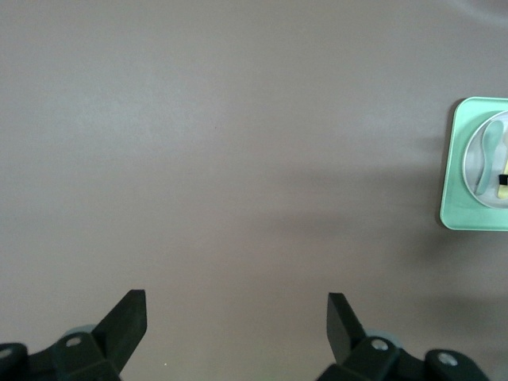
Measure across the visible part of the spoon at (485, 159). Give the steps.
True size: about 14.4 cm
Edge pixels: (476, 193), (496, 121)
Size in pixels = sqrt((496 - 476)^2 + (193 - 121)^2) = 75 px
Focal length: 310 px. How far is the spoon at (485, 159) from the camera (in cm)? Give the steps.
Distance from the camera = focal length * true size / size in pixels = 310 * 14.4 / 75 = 59.5 cm
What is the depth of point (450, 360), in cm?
9.4
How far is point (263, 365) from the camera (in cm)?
66.5
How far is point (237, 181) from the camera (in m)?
0.60
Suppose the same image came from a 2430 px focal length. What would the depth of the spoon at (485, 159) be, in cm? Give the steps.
Distance from the camera = focal length * true size / size in pixels = 2430 * 14.4 / 75 = 466.6 cm
